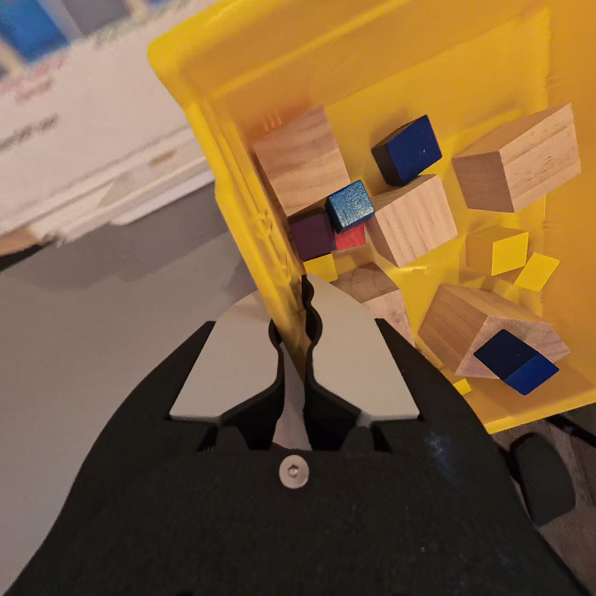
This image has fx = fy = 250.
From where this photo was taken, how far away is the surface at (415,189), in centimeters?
13.4 cm.
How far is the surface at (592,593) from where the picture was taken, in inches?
65.6 in.
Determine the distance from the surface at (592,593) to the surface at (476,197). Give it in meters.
3.132 m.
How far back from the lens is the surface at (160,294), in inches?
12.8 in.
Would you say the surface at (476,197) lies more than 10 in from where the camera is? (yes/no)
No.
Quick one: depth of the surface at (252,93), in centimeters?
9.8 cm.
